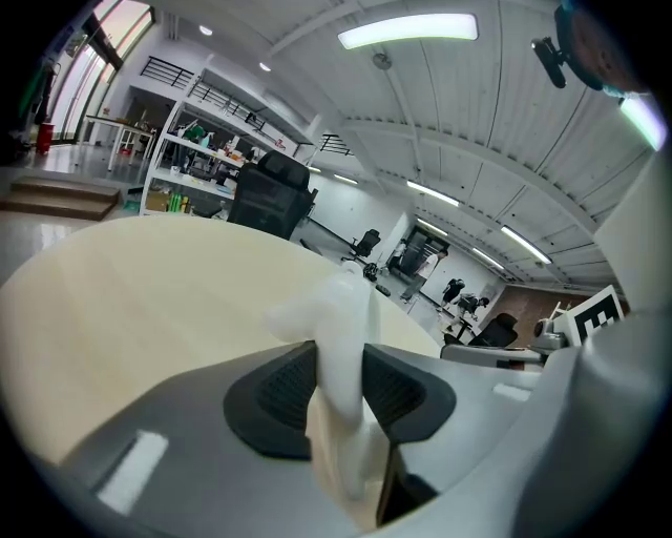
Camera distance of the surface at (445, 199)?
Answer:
8.7 ft.
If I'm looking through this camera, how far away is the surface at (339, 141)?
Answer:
15.3 ft.
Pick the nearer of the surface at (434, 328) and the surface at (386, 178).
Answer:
The surface at (434, 328).
